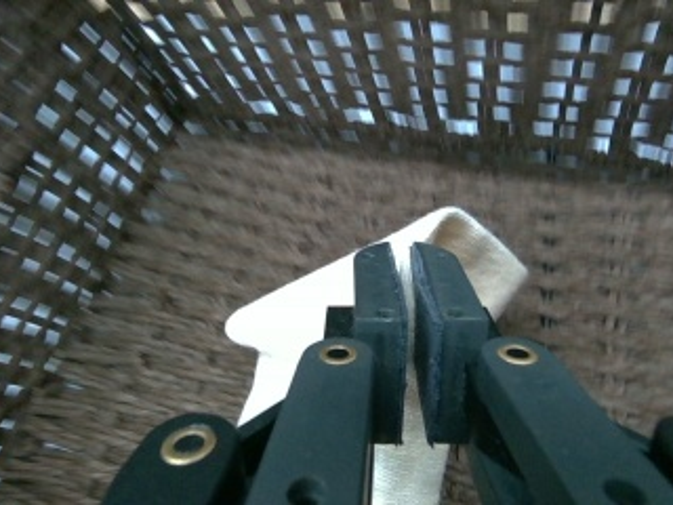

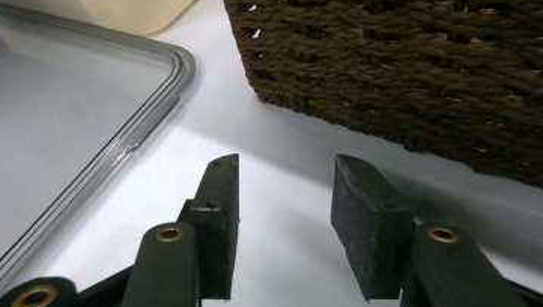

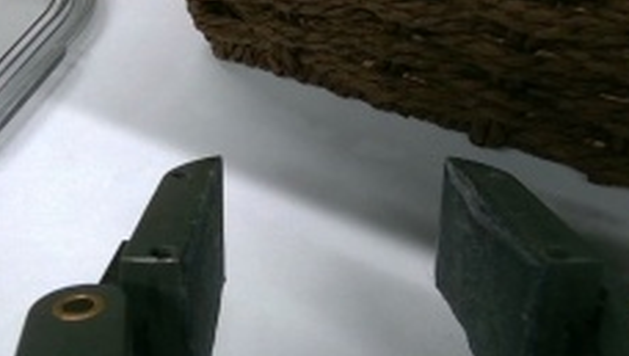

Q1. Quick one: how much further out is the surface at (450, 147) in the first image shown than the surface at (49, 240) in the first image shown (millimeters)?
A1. 29 millimetres

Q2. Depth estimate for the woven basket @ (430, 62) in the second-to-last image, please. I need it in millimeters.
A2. 113 millimetres

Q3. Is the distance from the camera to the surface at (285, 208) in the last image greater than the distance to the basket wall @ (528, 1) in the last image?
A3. yes

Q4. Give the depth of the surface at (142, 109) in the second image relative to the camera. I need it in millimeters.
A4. 184 millimetres

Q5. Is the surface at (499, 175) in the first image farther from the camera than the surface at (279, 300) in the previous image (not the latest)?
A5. yes

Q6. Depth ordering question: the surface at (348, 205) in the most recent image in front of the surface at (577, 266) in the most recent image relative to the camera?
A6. no

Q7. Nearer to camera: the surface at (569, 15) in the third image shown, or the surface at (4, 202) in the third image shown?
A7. the surface at (569, 15) in the third image shown

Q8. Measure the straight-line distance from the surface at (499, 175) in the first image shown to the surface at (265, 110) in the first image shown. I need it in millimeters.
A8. 118 millimetres

